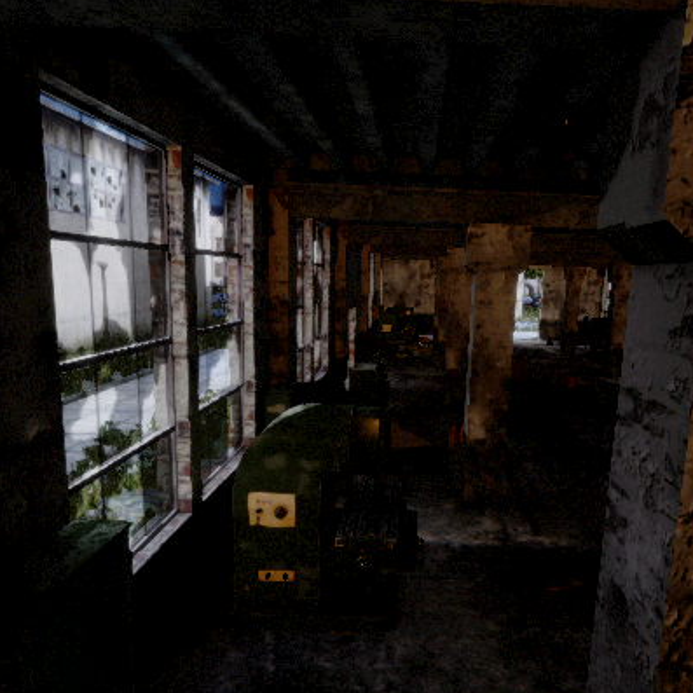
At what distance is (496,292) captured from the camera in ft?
23.8

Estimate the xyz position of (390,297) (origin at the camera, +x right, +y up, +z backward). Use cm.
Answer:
(256, 262, -3103)

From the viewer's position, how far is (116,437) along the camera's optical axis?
10868 millimetres

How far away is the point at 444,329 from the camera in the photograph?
19261 millimetres

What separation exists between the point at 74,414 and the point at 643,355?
43.9ft

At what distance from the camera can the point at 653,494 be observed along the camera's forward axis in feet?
5.26

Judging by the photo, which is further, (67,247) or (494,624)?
(67,247)

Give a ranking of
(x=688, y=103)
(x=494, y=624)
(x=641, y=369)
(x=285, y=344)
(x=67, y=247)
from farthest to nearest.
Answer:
1. (x=67, y=247)
2. (x=285, y=344)
3. (x=494, y=624)
4. (x=641, y=369)
5. (x=688, y=103)

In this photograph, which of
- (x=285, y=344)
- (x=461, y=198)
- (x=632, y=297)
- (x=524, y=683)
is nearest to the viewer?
(x=632, y=297)

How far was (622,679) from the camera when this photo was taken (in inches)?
68.9

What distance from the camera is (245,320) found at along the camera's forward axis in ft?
22.9

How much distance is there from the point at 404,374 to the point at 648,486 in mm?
16845

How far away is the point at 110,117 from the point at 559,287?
29.0 meters

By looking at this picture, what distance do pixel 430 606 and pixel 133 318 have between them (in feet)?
73.0

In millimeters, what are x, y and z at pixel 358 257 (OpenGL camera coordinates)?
(495, 2819, -18324)

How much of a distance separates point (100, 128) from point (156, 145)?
19.4m

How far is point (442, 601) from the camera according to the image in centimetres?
544

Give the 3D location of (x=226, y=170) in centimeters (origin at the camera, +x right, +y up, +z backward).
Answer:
(-116, 174, -589)

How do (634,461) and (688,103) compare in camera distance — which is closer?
(688,103)

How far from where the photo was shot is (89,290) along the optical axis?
21902mm

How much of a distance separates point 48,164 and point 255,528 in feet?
60.7

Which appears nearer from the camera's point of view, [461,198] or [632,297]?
[632,297]

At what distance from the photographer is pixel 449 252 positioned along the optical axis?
1310 cm
